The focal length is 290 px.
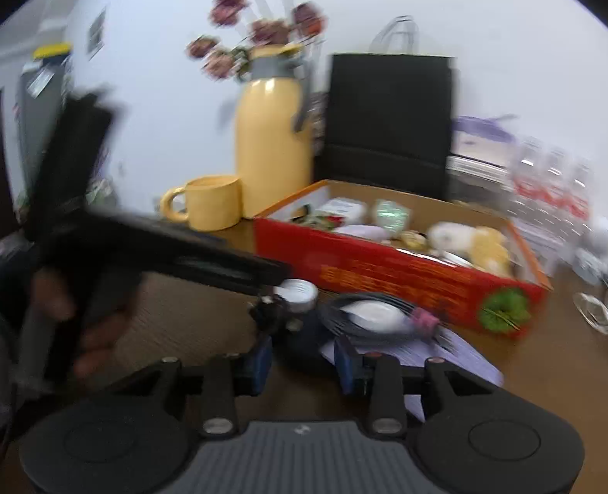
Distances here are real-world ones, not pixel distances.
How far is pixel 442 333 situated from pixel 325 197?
0.334m

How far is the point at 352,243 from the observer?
0.892 feet

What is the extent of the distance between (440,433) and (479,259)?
0.341m

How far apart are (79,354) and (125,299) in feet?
0.158

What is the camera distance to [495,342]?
0.232 metres

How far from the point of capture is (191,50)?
537 mm

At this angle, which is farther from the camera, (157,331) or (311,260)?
(311,260)

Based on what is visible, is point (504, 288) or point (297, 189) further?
point (297, 189)

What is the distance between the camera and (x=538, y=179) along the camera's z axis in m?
0.392

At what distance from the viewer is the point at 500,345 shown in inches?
8.96

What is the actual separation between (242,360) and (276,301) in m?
0.167

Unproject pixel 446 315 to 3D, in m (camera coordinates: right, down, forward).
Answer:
(0.142, 0.066, 0.256)

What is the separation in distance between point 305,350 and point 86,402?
0.169 metres

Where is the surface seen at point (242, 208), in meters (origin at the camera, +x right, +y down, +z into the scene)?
(-0.107, -0.067, 0.493)

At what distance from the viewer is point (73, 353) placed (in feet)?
0.381

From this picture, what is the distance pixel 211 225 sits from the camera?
0.451 meters

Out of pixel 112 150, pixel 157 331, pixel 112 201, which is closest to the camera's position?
pixel 157 331

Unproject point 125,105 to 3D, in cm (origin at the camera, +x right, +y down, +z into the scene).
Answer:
(-89.7, -74.1, 112.8)

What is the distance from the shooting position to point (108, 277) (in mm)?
121

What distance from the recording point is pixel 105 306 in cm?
12.8

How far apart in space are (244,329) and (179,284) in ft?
0.380

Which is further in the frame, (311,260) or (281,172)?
(281,172)

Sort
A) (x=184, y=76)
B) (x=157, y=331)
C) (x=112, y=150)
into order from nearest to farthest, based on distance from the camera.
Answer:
(x=157, y=331)
(x=184, y=76)
(x=112, y=150)
